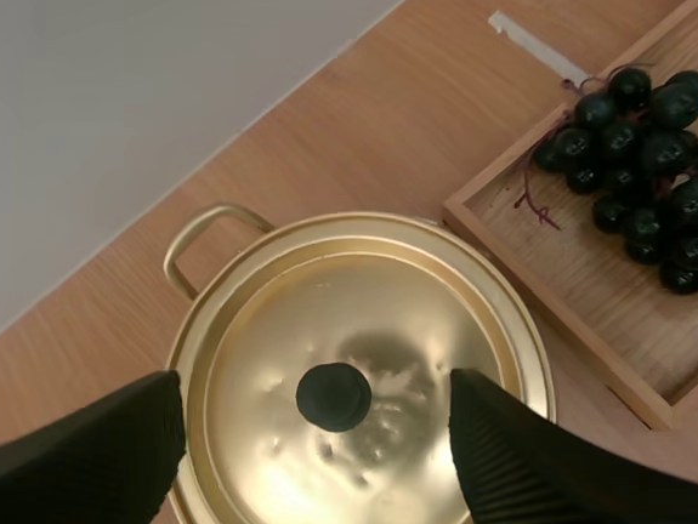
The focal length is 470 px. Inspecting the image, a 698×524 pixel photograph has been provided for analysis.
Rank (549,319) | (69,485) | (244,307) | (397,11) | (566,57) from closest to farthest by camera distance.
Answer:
(69,485) → (244,307) → (549,319) → (566,57) → (397,11)

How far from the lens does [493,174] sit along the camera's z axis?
27.0 centimetres

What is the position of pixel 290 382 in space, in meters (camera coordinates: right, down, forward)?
(-0.026, 0.053, 0.208)

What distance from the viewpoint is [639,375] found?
0.222 metres

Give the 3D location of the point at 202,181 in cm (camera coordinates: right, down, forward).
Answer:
(-10.4, -5.7, 34.0)

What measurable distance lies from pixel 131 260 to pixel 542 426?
0.314 metres

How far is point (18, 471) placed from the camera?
6.4cm

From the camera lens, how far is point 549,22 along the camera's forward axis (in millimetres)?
319

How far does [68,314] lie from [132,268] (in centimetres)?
5.4

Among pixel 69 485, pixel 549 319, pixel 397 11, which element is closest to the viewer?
pixel 69 485

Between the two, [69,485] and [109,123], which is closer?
[69,485]

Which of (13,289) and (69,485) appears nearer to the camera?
(69,485)

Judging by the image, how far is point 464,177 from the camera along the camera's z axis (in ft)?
0.980

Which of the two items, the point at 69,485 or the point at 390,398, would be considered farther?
the point at 390,398

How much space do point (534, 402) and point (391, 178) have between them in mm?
173

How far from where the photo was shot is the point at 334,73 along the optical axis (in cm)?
34.4

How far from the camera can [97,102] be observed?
10.15 inches

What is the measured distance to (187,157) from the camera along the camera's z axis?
0.330 m

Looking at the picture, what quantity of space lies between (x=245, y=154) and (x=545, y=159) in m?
0.200

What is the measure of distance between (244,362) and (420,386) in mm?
82

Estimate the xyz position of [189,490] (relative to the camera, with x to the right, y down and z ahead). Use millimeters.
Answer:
(-69, 99, 203)

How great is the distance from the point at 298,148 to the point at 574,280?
0.651 ft

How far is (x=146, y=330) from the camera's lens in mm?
313
